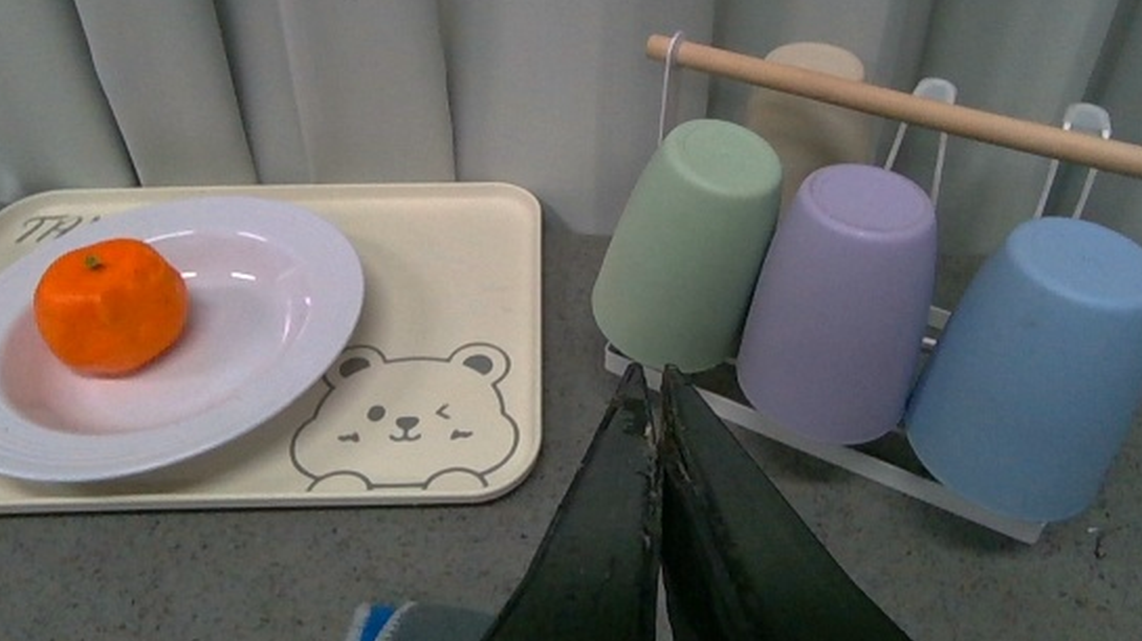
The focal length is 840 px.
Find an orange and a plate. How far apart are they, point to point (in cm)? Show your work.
Orange: at (112, 302), depth: about 43.4 cm
Plate: at (271, 271), depth: about 52.5 cm
Difference across the image: about 5.3 cm
Depth difference = 52.5 - 43.4 = 9.1 cm
Total distance = sqrt(difference across the image^2 + depth difference^2) = sqrt(5.3^2 + 9.1^2) = 10.5 cm
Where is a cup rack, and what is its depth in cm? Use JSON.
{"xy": [1080, 141], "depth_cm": 34.8}
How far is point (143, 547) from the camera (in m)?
0.379
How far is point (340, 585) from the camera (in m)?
0.362
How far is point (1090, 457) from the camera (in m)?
0.311
